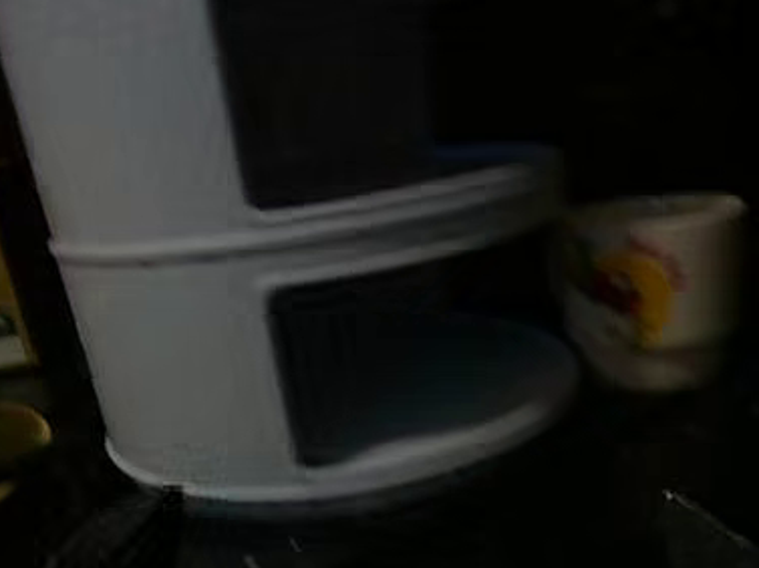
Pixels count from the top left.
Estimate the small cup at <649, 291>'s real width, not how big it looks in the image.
81 mm.
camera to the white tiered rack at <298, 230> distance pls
286 mm.
